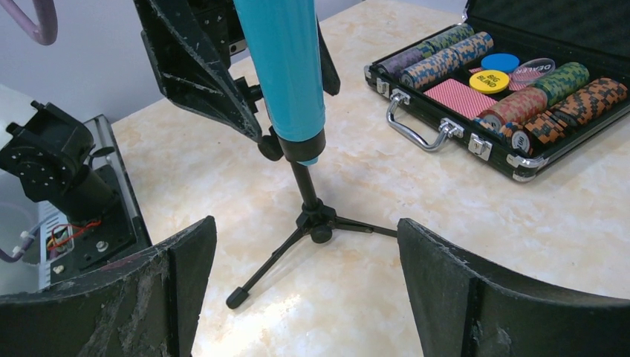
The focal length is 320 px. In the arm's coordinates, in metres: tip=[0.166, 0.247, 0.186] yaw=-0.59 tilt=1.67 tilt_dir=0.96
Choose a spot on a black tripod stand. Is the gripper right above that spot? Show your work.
Black tripod stand: at (318, 221)
Going straight down, the gripper lands at: (350, 353)
Gap right in the image ≈ -0.019 m
Gap up in the image ≈ 0.116 m
Image right, in the arm's axes = (cos(yaw), sin(yaw)) = (cos(-0.59), sin(-0.59)) = (0.831, -0.556)
Image up, in the arm's axes = (-sin(yaw), cos(yaw)) = (0.556, 0.831)
Move = gap right * image right + gap up * image up = -0.019 * (0.831, -0.556) + 0.116 * (0.556, 0.831) = (0.049, 0.107) m
Target = tip + move = (0.166, 0.247) + (0.049, 0.107) = (0.215, 0.354) m
Length of the move = sqrt(0.049^2 + 0.107^2) = 0.118 m
Lined up (within 0.02 m)? 0.118 >= 0.02, so no
